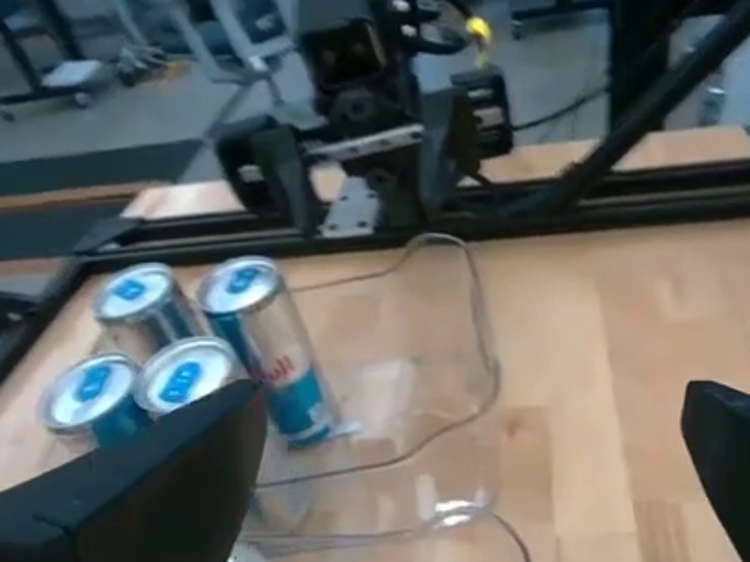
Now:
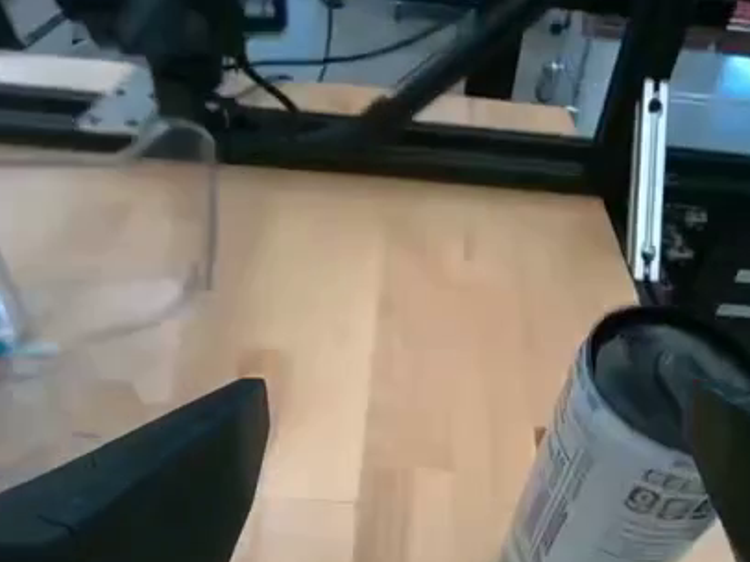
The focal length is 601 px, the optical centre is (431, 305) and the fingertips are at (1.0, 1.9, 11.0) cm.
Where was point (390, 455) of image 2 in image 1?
[654, 489]
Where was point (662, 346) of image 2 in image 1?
out of view
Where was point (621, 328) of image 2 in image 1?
out of view
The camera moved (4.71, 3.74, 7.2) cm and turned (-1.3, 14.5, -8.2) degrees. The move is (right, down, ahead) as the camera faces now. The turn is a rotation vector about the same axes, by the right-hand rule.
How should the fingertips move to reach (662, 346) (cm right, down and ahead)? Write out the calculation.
Same point in image 1: out of view, so can't triangulate
Depth ~ 17.2 cm
Right of the camera = (x - centre x) * depth / focal length = (662 - 431) * 17.2 / 601 = 6.6 cm
Down from the camera = (y - centre y) * depth / focal length = (346 - 305) * 17.2 / 601 = 1.2 cm
From the fingertips = (right, down, depth) - fingertips = (6.6, 1.2, 17.2) - (1.0, 1.9, 11.0) = (5.6, -0.7, 6.2) cm
Between the fingers? no
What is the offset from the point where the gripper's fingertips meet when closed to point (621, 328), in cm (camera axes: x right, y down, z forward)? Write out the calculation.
Same point in image 1: out of view, so can't triangulate
Depth ~ 17.7 cm
Right of the camera = (x - centre x) * depth / focal length = (621 - 431) * 17.7 / 601 = 5.6 cm
Down from the camera = (y - centre y) * depth / focal length = (328 - 305) * 17.7 / 601 = 0.7 cm
From the fingertips = (right, down, depth) - fingertips = (5.6, 0.7, 17.7) - (1.0, 1.9, 11.0) = (4.6, -1.2, 6.7) cm
Between the fingers? no
